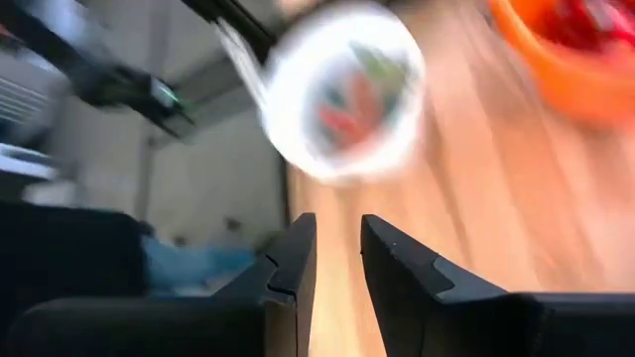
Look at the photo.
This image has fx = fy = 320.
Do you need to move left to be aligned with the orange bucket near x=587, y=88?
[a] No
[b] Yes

a

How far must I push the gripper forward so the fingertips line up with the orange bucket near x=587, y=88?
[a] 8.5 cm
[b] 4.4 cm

a

